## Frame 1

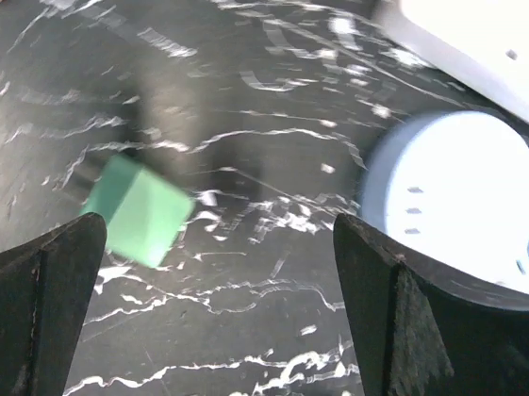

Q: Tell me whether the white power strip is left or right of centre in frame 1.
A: right
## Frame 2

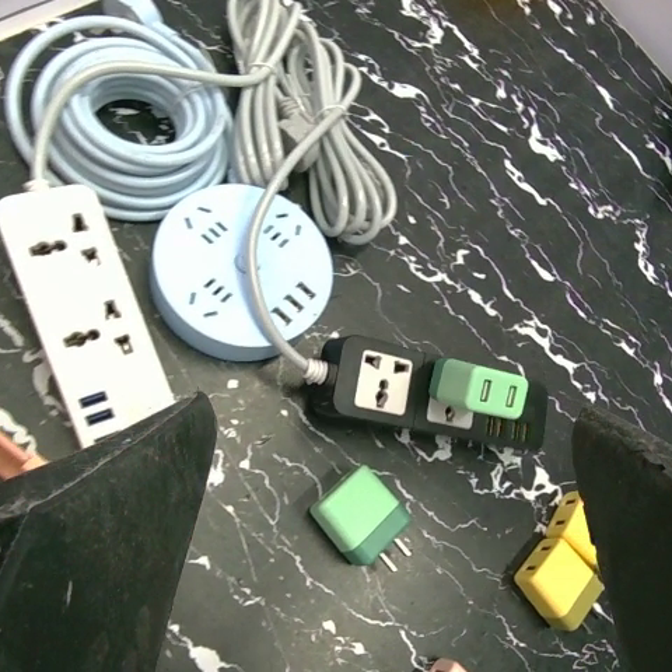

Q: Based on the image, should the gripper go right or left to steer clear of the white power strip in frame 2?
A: right
